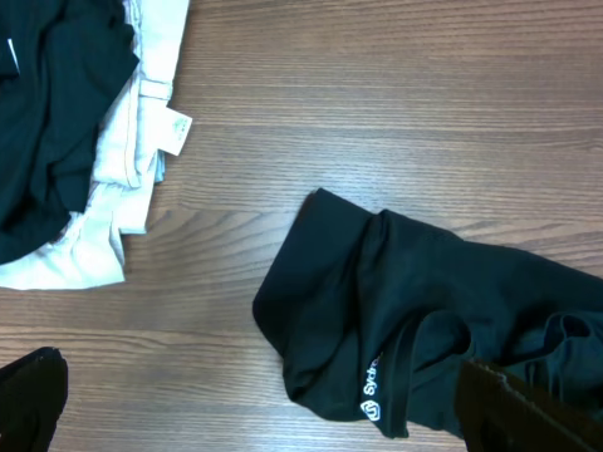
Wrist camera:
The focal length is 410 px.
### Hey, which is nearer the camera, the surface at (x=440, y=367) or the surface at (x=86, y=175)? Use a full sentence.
Checking the surface at (x=440, y=367) against the surface at (x=86, y=175), the one with less depth is the surface at (x=86, y=175).

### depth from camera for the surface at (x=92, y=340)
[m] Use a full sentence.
Seen from the camera, the surface at (x=92, y=340) lies at a depth of 0.387 metres.

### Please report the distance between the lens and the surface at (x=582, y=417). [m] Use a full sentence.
In camera coordinates, the surface at (x=582, y=417) has a depth of 0.069 metres.

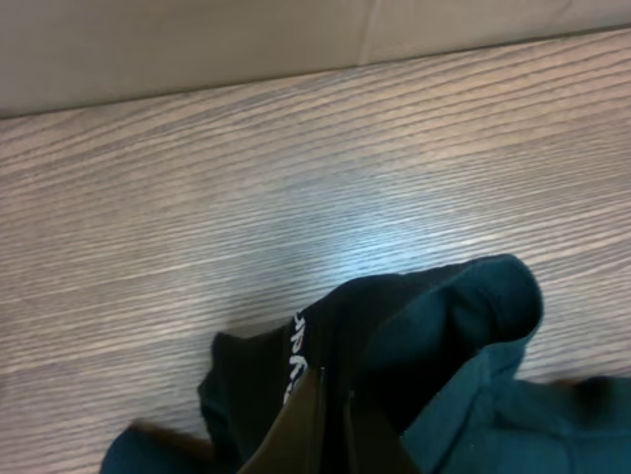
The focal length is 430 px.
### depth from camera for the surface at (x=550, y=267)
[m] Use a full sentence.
Seen from the camera, the surface at (x=550, y=267) lies at a depth of 0.273 metres.

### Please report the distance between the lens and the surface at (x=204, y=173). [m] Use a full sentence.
In camera coordinates, the surface at (x=204, y=173) has a depth of 0.288 metres.

